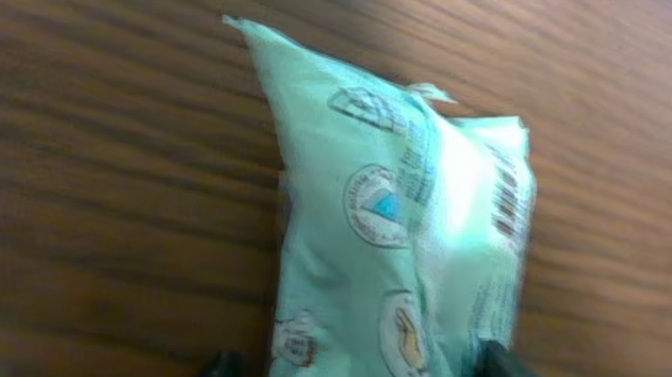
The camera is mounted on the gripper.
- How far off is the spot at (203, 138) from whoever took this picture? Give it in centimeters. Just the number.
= 10.7
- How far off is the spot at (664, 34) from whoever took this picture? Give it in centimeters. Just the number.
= 18.8
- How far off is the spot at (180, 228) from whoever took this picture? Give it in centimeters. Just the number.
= 10.1
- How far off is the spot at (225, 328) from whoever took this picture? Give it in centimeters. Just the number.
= 10.0
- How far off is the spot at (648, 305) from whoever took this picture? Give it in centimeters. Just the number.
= 15.4
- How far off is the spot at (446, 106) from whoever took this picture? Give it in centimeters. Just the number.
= 13.6
